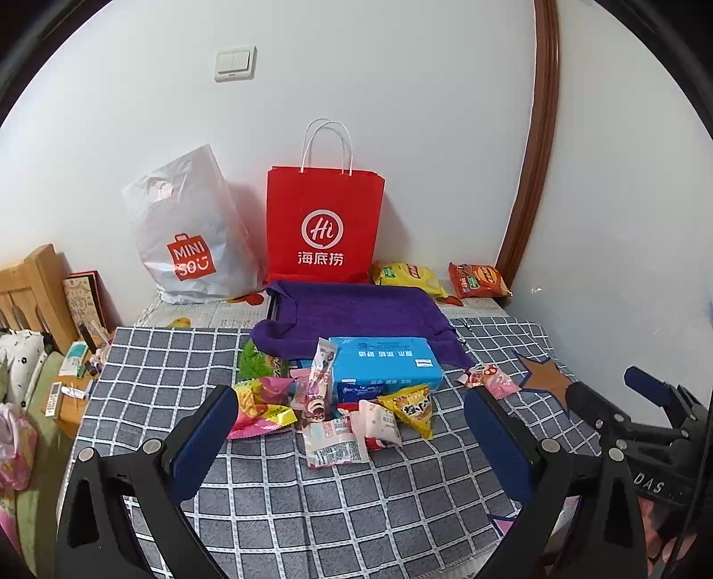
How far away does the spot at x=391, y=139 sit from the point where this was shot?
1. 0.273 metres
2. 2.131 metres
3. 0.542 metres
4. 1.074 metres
3
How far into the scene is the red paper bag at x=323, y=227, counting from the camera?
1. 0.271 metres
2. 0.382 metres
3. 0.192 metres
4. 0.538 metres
4
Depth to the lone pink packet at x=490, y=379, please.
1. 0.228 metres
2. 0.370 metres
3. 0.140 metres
2
